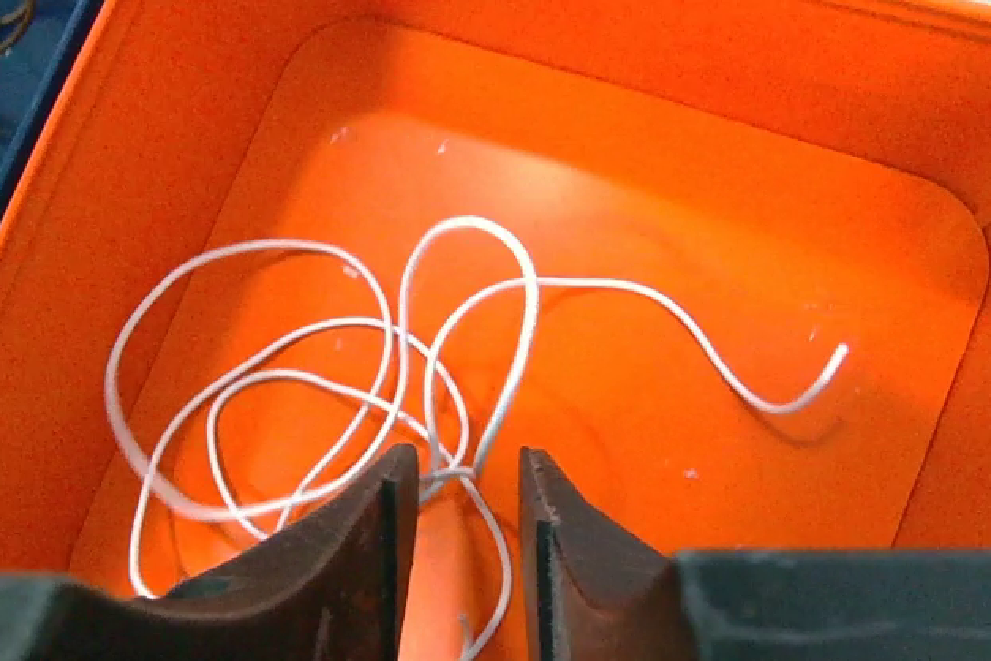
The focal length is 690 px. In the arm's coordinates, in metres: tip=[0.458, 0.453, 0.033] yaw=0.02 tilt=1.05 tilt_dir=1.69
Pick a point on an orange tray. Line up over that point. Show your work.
Orange tray: pixel (761, 237)
Spot straight below the gripper: (481, 465)
Error right in the picture ≈ 0.066 m
Error up in the picture ≈ 0.052 m
Picture right, in the arm's axes = (cos(yaw), sin(yaw)) = (cos(0.02), sin(0.02)) = (1.000, 0.020)
Picture up, in the arm's axes = (-sin(yaw), cos(yaw)) = (-0.020, 1.000)
Move = error right × picture right + error up × picture up = 0.066 × (1.000, 0.020) + 0.052 × (-0.020, 1.000) = (0.065, 0.053) m
Target = tip + move = (0.458, 0.453) + (0.065, 0.053) = (0.523, 0.506) m
Length of the move = √(0.065² + 0.053²) = 0.084 m
Lined up to begin with (within 0.02 m)? 0.084 ≥ 0.02, so no
